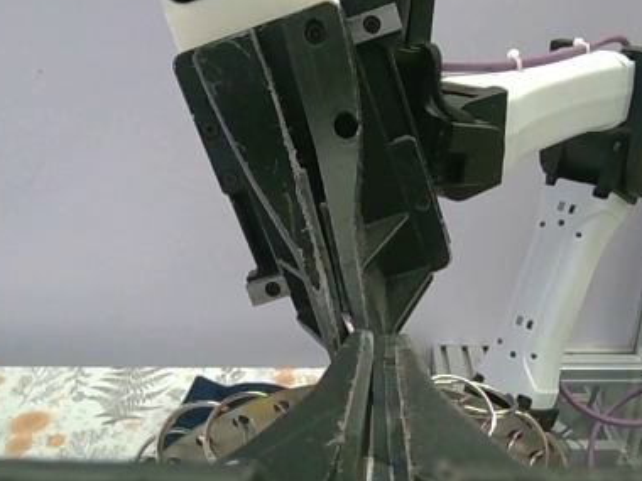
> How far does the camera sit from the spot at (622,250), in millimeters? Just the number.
826
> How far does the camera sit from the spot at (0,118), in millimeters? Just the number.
836
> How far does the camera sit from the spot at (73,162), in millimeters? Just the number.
848
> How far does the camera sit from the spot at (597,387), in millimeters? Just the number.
837
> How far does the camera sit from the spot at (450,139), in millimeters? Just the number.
327
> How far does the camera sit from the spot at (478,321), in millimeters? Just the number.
905
